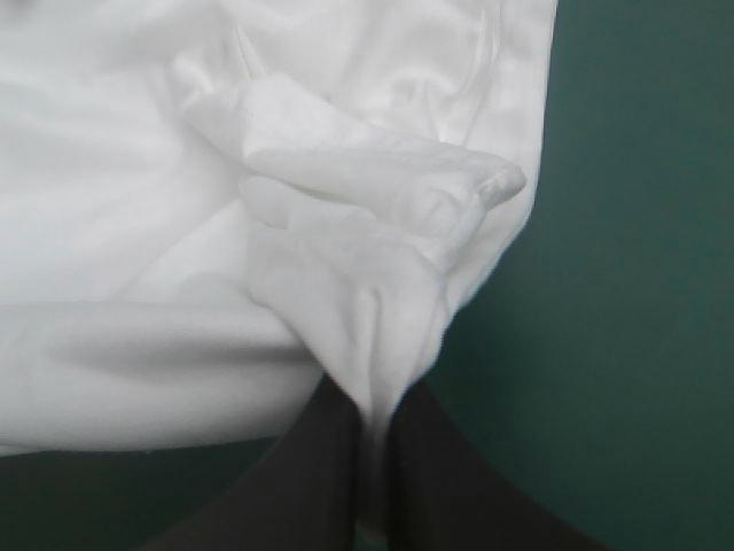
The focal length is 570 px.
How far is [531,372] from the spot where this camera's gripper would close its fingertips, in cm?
13.7

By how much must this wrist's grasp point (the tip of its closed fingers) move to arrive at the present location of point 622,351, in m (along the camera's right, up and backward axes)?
(0.104, -0.010, -0.113)

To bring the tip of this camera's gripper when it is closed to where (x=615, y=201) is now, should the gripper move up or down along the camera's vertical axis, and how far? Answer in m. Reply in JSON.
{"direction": "up", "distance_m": 0.052}

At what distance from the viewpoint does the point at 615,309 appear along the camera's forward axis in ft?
0.774

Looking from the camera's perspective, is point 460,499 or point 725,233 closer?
point 460,499

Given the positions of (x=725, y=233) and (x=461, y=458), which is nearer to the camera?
(x=461, y=458)

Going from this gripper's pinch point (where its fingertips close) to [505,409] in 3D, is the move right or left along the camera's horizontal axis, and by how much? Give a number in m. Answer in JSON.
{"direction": "right", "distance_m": 0.058}

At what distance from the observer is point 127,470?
253 mm

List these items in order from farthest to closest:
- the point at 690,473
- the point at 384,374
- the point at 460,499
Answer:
the point at 690,473 > the point at 384,374 > the point at 460,499

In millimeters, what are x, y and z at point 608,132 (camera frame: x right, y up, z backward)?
(102, 49, -239)

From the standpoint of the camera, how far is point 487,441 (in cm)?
24.0

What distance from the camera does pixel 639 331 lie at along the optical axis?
0.234 meters

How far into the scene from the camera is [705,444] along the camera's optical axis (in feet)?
0.752

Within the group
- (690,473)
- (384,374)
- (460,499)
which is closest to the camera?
(460,499)

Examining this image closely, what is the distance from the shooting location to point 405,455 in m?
0.083

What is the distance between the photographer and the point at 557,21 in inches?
9.64

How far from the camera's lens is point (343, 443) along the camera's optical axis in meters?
0.085

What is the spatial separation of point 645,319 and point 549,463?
0.071m

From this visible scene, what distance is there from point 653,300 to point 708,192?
4.9cm

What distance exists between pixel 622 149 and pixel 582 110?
23 mm

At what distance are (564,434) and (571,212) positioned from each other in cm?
9.2

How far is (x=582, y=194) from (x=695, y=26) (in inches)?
3.21

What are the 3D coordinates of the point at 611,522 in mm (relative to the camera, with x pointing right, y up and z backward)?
(100, -112, -234)

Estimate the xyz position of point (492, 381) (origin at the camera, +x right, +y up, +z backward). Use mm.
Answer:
(54, -56, -241)

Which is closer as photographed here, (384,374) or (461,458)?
(461,458)

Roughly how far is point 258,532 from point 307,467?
0.016 m

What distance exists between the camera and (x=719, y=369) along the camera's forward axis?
0.229 meters
